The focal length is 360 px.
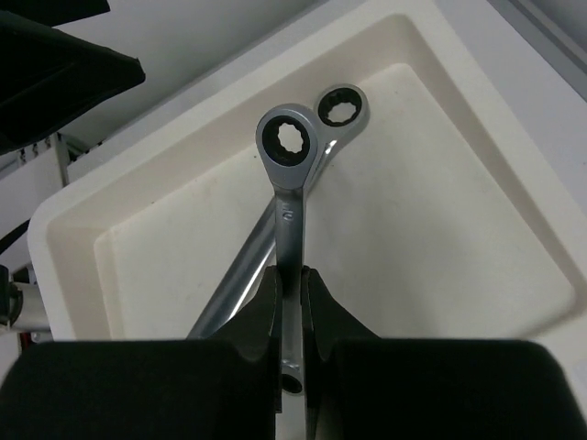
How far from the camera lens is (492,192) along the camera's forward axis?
0.591 feet

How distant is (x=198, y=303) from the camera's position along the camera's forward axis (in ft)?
0.694

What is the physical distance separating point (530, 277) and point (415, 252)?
0.170 ft

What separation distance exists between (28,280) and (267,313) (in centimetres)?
65.8

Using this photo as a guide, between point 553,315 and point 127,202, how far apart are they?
0.241 meters

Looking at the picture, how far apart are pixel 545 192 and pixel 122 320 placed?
0.241 metres

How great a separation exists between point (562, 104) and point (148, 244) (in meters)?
0.468

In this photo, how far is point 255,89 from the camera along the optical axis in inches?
7.74

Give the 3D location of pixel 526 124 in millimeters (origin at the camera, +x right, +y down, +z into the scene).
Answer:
(266, -118, 421)

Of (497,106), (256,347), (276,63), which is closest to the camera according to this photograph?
(256,347)

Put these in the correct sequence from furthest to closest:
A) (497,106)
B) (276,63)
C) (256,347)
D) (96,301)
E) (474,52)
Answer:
(474,52) > (96,301) > (276,63) > (497,106) > (256,347)

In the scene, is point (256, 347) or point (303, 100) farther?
point (303, 100)

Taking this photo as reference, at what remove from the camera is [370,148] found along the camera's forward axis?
0.206 m

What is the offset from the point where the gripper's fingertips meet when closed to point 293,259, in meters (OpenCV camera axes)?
(0.001, -0.009, -0.024)

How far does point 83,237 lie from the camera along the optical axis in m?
0.238

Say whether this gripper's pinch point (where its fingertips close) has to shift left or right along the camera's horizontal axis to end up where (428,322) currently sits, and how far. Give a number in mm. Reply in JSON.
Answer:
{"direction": "right", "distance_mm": 65}

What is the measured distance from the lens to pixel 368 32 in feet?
0.621

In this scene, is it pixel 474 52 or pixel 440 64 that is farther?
pixel 474 52

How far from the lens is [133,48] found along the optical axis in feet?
2.024

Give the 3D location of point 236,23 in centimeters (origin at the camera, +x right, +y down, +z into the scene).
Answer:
(-11.6, -36.5, 64.9)

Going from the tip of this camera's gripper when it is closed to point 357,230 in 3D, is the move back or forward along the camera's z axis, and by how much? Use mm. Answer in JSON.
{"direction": "forward", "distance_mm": 46}

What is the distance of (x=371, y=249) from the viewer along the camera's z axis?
0.622 feet

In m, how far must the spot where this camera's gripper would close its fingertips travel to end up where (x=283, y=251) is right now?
0.028

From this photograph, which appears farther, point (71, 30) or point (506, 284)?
point (71, 30)

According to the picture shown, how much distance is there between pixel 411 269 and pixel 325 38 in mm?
129

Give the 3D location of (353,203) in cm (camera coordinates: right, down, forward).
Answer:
(2.9, -1.1, 19.9)

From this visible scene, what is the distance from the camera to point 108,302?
23.2 cm
